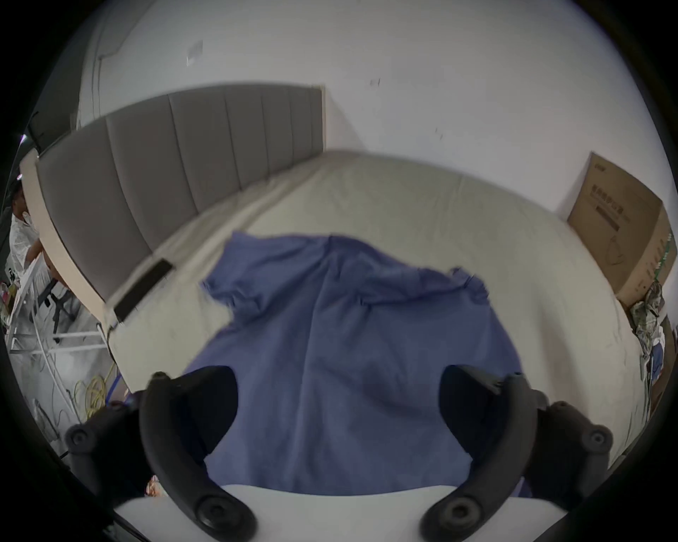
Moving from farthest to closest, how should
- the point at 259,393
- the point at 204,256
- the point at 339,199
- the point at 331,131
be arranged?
the point at 331,131, the point at 339,199, the point at 204,256, the point at 259,393

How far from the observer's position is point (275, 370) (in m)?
0.178

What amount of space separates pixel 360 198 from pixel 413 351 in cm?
38.6

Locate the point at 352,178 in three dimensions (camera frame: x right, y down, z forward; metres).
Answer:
(0.042, -0.290, 0.579)

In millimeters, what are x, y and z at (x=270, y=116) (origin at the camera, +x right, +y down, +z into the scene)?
(-237, -534, 526)

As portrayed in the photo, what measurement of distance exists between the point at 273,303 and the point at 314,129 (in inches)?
36.16

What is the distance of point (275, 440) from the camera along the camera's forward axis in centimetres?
12.8

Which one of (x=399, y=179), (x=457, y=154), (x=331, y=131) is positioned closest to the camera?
(x=399, y=179)

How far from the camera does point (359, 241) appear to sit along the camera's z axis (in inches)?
12.36

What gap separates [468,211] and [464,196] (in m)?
0.132

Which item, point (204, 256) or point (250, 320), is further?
point (204, 256)

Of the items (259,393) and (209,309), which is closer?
(259,393)

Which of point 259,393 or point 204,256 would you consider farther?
point 204,256

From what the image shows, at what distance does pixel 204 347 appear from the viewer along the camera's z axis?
190mm

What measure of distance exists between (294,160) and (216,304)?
0.721 metres

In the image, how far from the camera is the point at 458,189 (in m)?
0.588

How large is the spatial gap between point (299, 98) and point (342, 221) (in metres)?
0.689

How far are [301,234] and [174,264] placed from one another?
0.254 meters

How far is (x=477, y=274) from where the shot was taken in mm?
290

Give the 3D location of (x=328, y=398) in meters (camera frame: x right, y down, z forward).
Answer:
(-0.010, 0.117, 0.161)

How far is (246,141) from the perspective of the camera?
1.593ft

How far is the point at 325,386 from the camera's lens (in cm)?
16.9

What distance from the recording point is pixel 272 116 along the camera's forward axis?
532 mm
